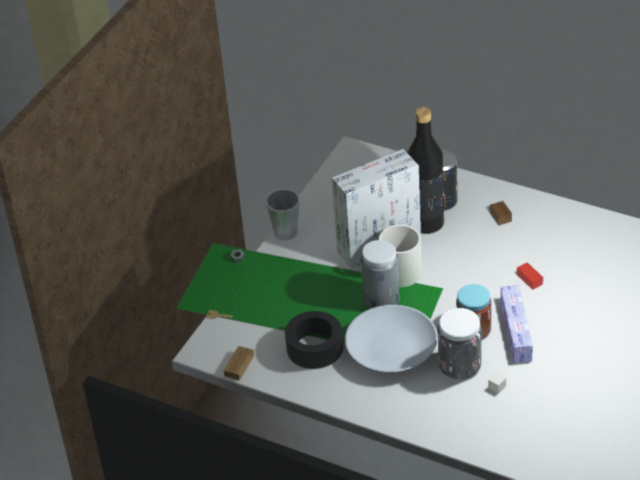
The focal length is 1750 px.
* **Distance (the block @ <500, 213>, the jar @ <459, 343>):** 1.5 feet.
* **Distance (the point at <260, 169>, the box @ <374, 202>):** 5.0 feet.
* **Distance (the point at <401, 144>, the point at <412, 342>):** 5.5 feet.
* **Distance (the point at <386, 235>, the point at <460, 146>):** 5.0 feet.
* **Distance (the point at <359, 326>, the point at <622, 445>):** 1.9 feet.
